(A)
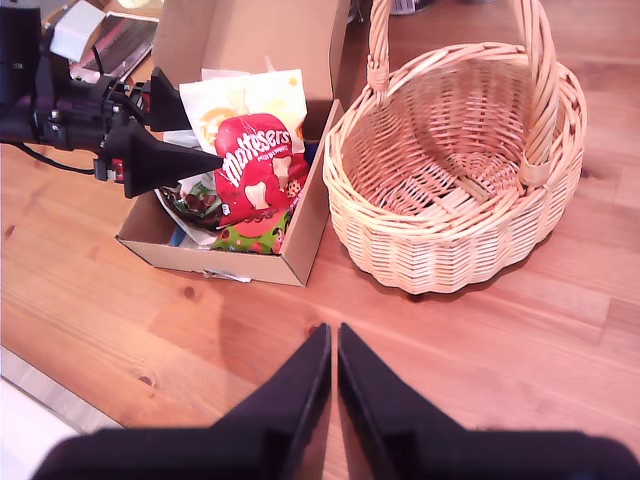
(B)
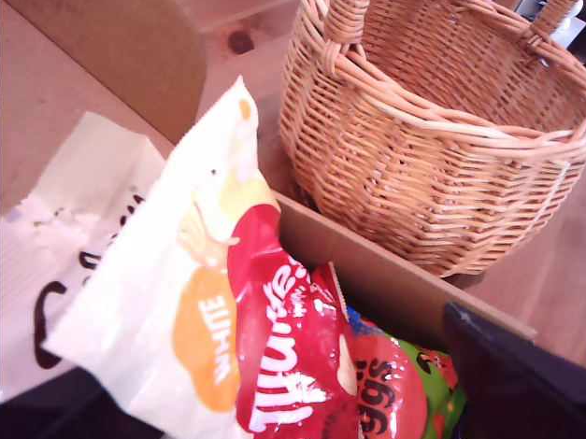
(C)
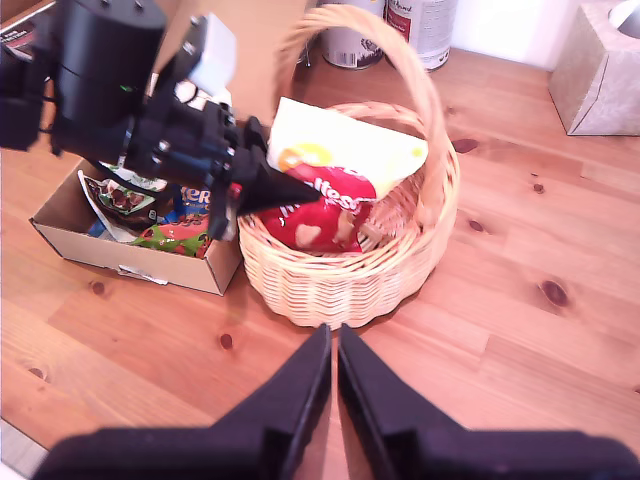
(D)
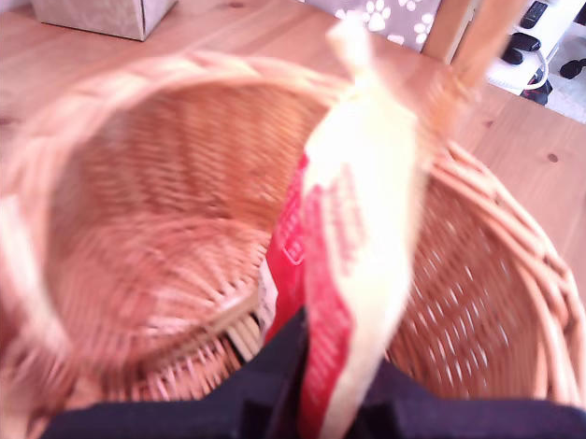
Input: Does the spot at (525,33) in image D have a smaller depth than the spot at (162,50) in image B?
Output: No.
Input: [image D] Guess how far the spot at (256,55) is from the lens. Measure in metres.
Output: 0.434 m.
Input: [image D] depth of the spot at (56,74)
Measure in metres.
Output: 0.389 m.
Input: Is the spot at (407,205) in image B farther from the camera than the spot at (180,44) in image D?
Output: No.
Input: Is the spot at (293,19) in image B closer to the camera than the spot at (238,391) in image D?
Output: No.
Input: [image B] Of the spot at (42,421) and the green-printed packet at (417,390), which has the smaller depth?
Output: The spot at (42,421).
